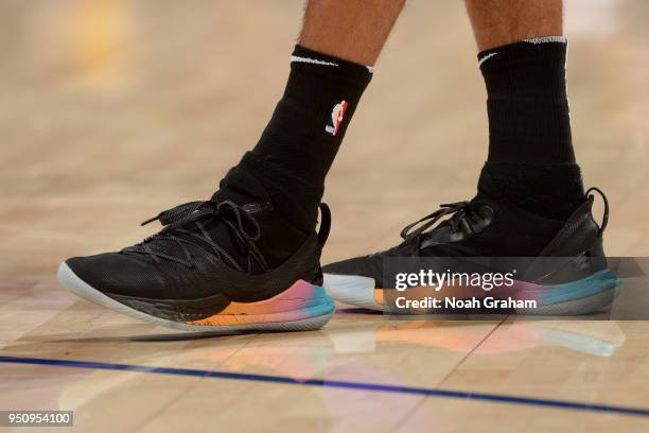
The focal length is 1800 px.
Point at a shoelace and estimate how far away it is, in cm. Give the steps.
Pixel: (187, 235)
Edge pixels: (122, 249), (260, 231)
Size in the image = √((260 - 122)² + (249 - 231)²) = 139 px
Physical size ≈ 13.8 cm
Distance from the camera = focal length × physical size / size in the image = 1800 × 13.8 / 139 = 178.7 cm
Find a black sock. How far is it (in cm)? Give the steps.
Pixel: (296, 152)
Edge pixels: (245, 258), (336, 58)
Size in the image = √((336 - 245)² + (258 - 58)²) = 220 px
Physical size ≈ 21.9 cm
Distance from the camera = focal length × physical size / size in the image = 1800 × 21.9 / 220 = 179.2 cm
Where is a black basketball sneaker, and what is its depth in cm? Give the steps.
Pixel: (495, 244)
Edge pixels: (323, 267), (603, 253)
Size in the image = √((603 - 323)² + (267 - 253)²) = 280 px
Physical size ≈ 29.7 cm
Distance from the camera = focal length × physical size / size in the image = 1800 × 29.7 / 280 = 190.9 cm
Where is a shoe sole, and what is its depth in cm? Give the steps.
Pixel: (545, 295)
Edge pixels: (325, 289), (613, 295)
Size in the image = √((613 - 325)² + (295 - 289)²) = 288 px
Physical size ≈ 30.4 cm
Distance from the camera = focal length × physical size / size in the image = 1800 × 30.4 / 288 = 190.0 cm
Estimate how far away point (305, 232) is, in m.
1.82
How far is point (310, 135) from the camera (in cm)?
179.5
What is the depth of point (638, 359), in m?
1.64
